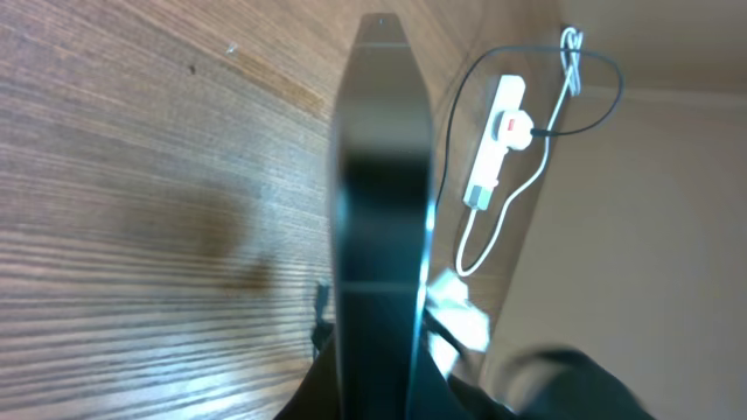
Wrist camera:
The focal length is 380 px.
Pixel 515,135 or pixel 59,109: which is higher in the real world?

Of pixel 515,135 and pixel 59,109, pixel 515,135 is higher.

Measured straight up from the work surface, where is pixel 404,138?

Measured up from the work surface, pixel 404,138 is at 20.5cm.

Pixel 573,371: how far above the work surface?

Measured up from the work surface, pixel 573,371 is at 22.0cm.

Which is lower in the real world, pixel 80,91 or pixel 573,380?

Of pixel 80,91 and pixel 573,380, pixel 80,91 is lower.

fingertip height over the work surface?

The tool tip's height over the work surface is 18.5cm.

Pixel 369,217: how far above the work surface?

Relative to the work surface, the height of pixel 369,217 is 20.4cm.

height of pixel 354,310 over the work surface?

Measured up from the work surface, pixel 354,310 is at 20.3cm.

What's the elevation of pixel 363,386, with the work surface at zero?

Relative to the work surface, the height of pixel 363,386 is 20.4cm.

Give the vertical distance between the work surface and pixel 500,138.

Pixel 500,138 is 2.8cm above the work surface.

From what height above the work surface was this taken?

The camera is 23.2cm above the work surface.

